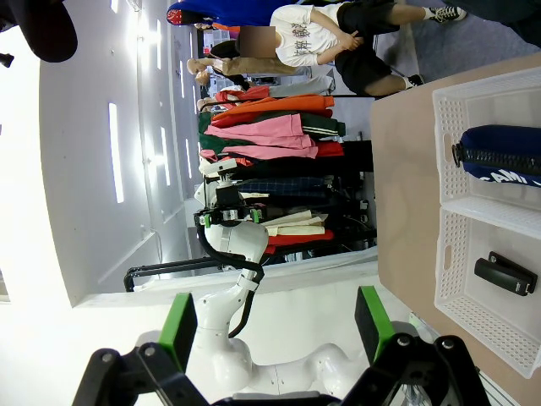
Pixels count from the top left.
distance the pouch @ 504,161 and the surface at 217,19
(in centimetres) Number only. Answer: 253.4
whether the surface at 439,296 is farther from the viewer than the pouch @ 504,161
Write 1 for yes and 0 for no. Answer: 1
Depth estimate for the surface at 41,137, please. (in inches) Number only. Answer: 64.7
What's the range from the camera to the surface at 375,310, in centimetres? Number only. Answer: 11.4
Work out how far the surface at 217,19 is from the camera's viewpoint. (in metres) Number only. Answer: 2.213
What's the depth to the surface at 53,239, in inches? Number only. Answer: 67.2
